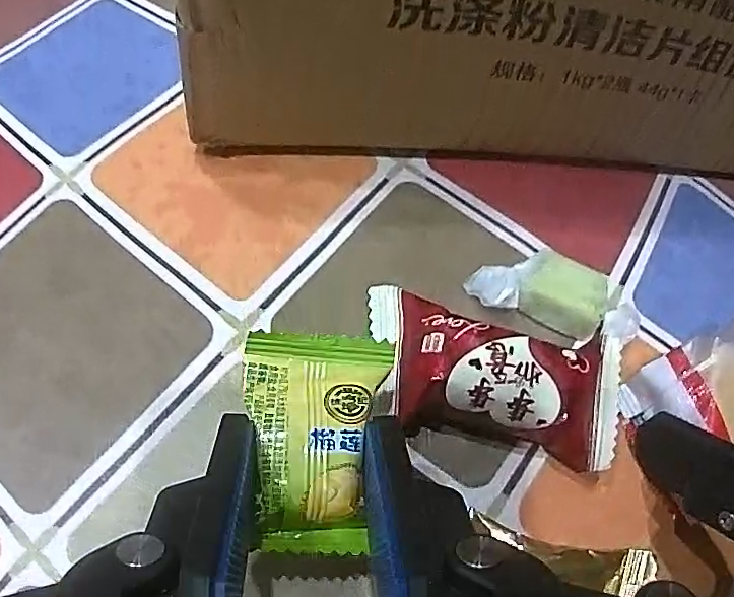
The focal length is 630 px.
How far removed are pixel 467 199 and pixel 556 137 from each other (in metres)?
0.04

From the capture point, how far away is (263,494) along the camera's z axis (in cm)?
11.2

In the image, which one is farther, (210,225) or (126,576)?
(210,225)

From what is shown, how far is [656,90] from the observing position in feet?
0.55

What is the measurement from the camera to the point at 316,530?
11.4 centimetres

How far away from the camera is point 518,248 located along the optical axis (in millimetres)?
180

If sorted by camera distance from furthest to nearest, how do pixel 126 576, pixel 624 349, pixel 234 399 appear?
pixel 624 349, pixel 234 399, pixel 126 576

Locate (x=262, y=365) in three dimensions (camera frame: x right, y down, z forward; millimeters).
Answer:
(-21, 13, 122)

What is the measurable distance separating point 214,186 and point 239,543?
0.12m

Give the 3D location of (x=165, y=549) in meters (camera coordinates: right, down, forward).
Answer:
(-0.026, 0.034, 0.076)

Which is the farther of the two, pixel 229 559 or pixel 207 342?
pixel 207 342

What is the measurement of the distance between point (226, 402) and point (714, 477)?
0.376 ft

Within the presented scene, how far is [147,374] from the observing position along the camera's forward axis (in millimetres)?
146

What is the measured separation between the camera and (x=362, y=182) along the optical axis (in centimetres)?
18.4

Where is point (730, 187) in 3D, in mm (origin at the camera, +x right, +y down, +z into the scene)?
(142, -41, 210)

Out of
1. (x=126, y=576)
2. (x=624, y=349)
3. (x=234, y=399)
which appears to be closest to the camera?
(x=126, y=576)

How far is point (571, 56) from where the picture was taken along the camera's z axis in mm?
155

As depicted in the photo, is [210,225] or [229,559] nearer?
[229,559]

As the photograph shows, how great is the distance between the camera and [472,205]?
0.19 m

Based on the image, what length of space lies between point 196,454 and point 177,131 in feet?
0.34

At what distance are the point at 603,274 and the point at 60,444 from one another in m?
0.15

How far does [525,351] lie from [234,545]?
84mm

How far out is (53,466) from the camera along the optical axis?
131 millimetres
